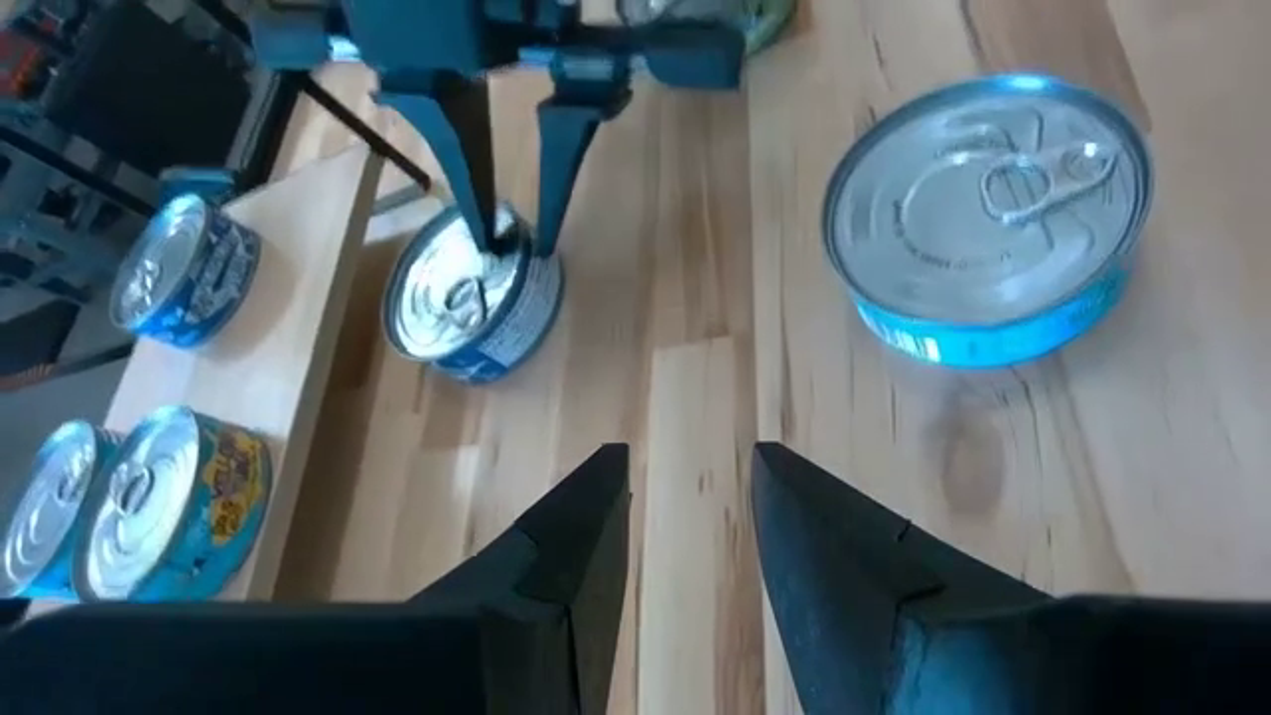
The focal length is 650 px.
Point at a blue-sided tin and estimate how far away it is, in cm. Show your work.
Position in the image: (187, 271)
Edge pixels: (148, 334), (224, 216)
Span in the image = √((224 − 148)² + (334 − 216)²) = 140 px
True span ≈ 7.7 cm
Depth = focal length × true span / span in the image = 650 × 7.7 / 140 = 35.8 cm
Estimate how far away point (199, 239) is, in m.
0.35
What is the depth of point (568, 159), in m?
0.25
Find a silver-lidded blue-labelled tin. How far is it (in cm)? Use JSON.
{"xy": [989, 197], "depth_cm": 18.5}
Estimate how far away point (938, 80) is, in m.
0.24
